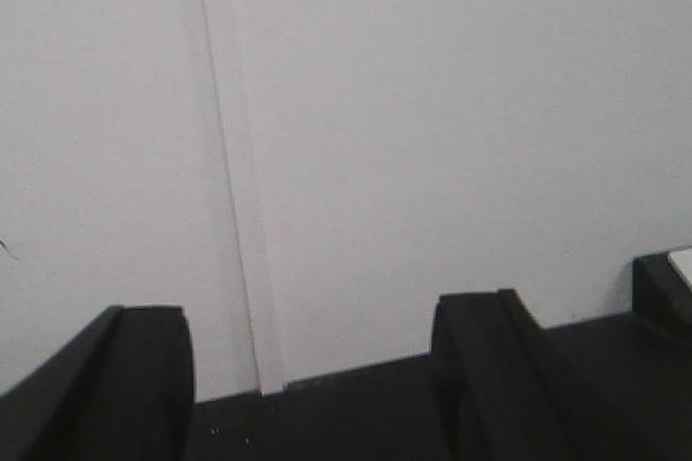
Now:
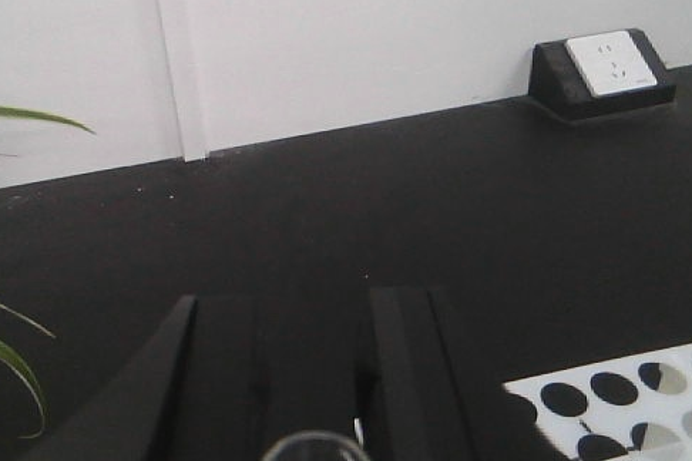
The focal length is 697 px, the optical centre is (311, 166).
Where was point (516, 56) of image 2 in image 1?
[613, 272]
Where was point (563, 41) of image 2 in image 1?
[664, 255]
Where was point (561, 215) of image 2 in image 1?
out of view
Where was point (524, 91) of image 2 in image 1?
[628, 308]
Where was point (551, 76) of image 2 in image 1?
[657, 292]
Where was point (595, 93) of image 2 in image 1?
out of view
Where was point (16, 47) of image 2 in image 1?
[97, 282]
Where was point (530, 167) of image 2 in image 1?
[650, 402]
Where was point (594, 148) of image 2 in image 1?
out of view
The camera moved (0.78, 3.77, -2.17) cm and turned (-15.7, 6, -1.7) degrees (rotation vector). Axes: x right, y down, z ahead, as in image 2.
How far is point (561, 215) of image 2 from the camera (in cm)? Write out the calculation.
Match in image 1: out of view, so can't triangulate
Estimated depth ≈ 66.5 cm
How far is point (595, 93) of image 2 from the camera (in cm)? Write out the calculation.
Match in image 1: out of view, so can't triangulate
Estimated depth ≈ 82.2 cm
